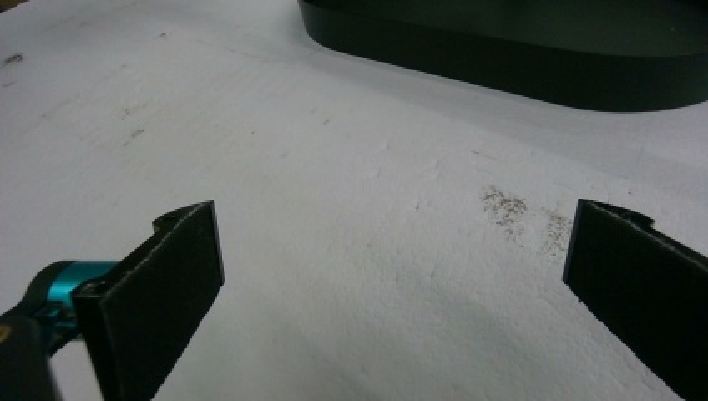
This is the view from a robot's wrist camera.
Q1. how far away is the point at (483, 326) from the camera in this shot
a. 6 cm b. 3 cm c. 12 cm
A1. c

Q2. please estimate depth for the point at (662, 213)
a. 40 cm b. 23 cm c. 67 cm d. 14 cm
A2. d

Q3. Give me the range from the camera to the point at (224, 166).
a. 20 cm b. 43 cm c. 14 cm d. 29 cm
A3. a

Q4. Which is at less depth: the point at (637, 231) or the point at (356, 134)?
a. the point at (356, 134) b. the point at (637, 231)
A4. b

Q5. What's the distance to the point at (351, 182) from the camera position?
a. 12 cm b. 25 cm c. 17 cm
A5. c

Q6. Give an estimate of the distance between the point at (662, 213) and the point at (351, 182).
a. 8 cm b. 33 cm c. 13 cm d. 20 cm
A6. c

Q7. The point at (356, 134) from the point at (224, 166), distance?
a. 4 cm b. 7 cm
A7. b

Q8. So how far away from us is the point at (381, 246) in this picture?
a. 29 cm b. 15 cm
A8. b

